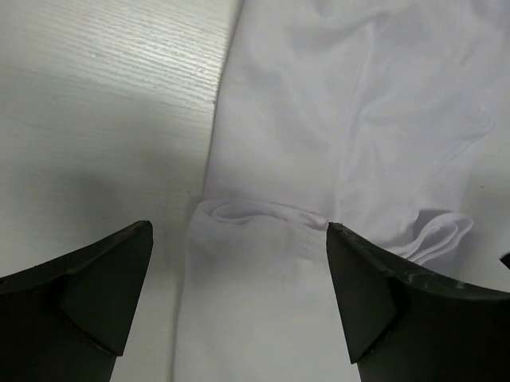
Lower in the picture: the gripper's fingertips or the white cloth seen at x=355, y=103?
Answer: the gripper's fingertips
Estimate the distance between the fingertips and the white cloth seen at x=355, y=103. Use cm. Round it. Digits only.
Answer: 14
